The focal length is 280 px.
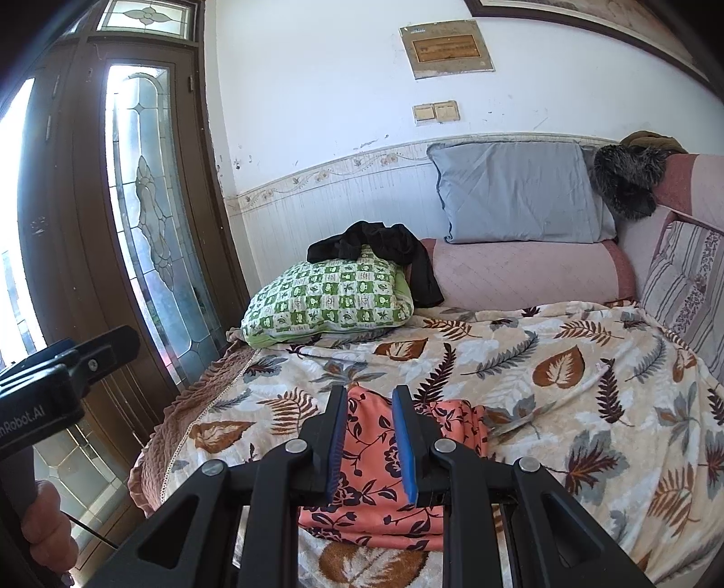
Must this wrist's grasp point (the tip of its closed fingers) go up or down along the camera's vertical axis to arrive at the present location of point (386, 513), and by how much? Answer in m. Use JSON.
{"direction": "down", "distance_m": 0.193}

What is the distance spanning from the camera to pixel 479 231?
0.84 meters

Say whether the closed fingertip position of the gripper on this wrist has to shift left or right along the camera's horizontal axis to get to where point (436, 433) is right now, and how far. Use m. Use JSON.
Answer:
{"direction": "right", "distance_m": 0.022}

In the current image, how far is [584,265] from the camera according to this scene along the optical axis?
0.67m

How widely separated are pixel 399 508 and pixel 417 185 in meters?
1.04

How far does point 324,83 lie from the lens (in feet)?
2.89

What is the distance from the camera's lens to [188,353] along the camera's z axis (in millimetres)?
1020

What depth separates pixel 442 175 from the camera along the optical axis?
85.6 centimetres

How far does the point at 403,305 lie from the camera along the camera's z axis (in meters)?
0.77

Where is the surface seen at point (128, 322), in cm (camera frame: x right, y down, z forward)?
(-87.3, 1.4, 73.5)

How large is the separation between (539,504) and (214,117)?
66.28 inches

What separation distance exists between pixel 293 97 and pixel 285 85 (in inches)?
3.74

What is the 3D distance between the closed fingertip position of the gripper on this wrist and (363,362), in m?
0.56

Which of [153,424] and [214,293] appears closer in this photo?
[153,424]

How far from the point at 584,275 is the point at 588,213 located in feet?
0.82

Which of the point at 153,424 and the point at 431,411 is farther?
the point at 153,424

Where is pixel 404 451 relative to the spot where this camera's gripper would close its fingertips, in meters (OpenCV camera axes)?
(0.011, 0.006, -0.049)

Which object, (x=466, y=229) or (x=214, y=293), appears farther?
(x=214, y=293)

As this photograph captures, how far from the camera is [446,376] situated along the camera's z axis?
585 millimetres

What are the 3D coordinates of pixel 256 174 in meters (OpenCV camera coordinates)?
(-0.545, -0.708, 1.161)

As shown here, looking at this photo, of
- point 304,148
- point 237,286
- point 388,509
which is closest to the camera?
point 388,509

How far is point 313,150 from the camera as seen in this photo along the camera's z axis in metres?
1.04

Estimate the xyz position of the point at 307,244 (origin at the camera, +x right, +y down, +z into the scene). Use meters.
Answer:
(-0.283, -0.347, 1.251)

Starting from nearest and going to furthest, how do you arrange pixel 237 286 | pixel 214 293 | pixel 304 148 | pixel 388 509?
pixel 388 509, pixel 304 148, pixel 214 293, pixel 237 286

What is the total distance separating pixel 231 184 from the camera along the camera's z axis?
1.20 metres

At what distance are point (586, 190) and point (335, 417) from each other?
1083mm

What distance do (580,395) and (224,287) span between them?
142.3 cm
